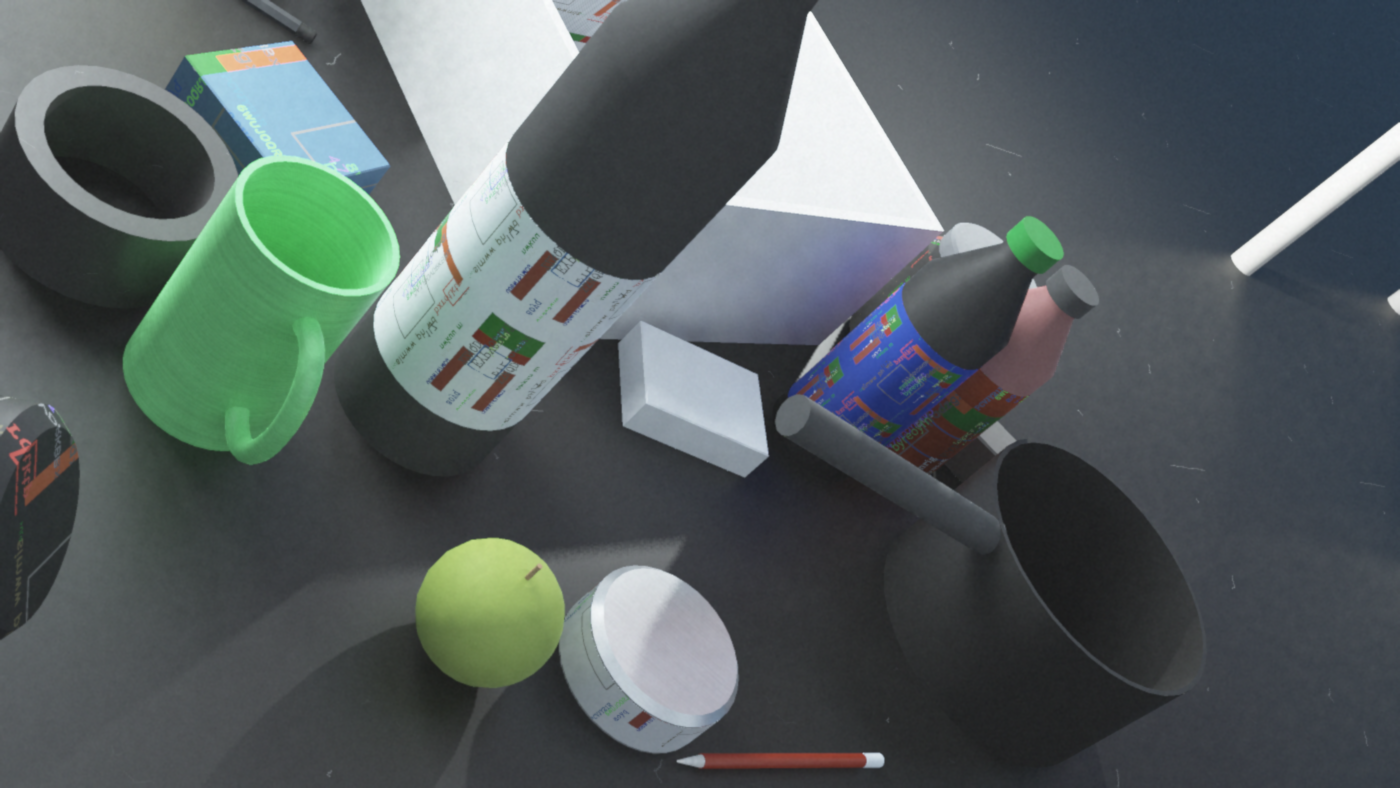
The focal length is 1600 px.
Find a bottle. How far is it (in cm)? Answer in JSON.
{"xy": [924, 339], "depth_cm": 89.2}
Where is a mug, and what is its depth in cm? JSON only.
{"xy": [260, 309], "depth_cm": 63.3}
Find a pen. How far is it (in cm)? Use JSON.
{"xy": [783, 761], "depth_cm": 78.8}
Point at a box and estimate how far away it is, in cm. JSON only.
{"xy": [276, 110], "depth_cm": 80.8}
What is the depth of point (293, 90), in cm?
82.5
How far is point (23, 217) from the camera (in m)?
0.672
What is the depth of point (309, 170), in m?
0.668
